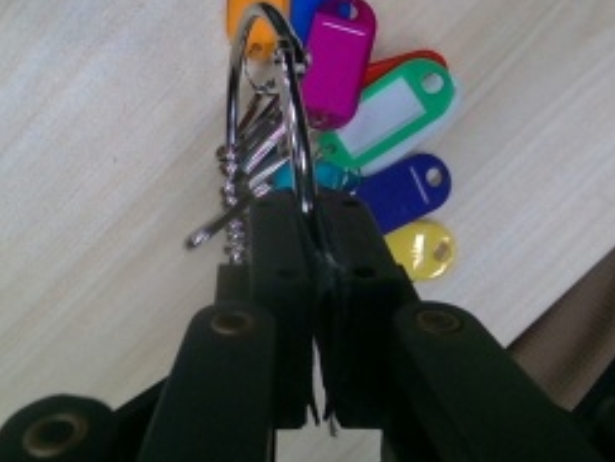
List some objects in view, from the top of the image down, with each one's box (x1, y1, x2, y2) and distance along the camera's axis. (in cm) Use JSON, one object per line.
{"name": "colorful plastic key tag", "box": [363, 48, 449, 86], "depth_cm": 18.7}
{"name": "colorful plastic key tag", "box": [318, 58, 456, 174], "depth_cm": 18.3}
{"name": "colorful plastic key tag", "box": [355, 154, 451, 235], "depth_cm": 19.7}
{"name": "colorful plastic key tag", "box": [272, 162, 360, 192], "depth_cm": 18.8}
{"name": "silver metal key", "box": [187, 182, 272, 247], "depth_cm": 20.1}
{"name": "colorful plastic key tag", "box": [386, 220, 456, 280], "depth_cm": 20.6}

